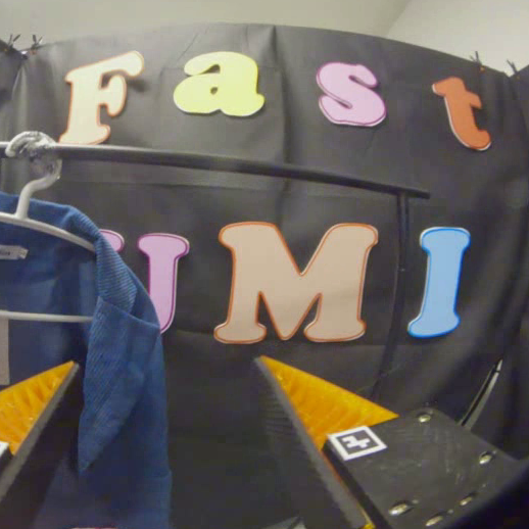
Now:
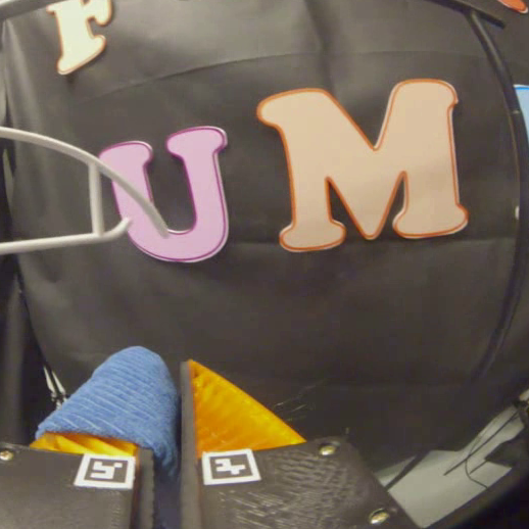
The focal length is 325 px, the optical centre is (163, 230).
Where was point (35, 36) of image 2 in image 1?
[44, 99]
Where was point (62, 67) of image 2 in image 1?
[63, 143]
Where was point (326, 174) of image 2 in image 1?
[260, 288]
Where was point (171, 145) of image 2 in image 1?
[141, 243]
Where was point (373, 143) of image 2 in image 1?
[301, 270]
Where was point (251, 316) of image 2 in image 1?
[179, 386]
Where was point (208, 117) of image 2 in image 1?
[178, 229]
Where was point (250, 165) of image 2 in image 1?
[202, 273]
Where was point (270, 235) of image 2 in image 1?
[206, 328]
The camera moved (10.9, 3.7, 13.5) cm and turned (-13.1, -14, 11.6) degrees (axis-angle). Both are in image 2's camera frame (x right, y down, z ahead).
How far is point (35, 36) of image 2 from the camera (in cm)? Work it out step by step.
In image 1: (44, 99)
Lens distortion: too large to triangulate
Estimated depth ≈ 74.7 cm
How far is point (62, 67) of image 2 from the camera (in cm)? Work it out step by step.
In image 1: (63, 143)
Lens distortion: too large to triangulate
Estimated depth ≈ 71.0 cm
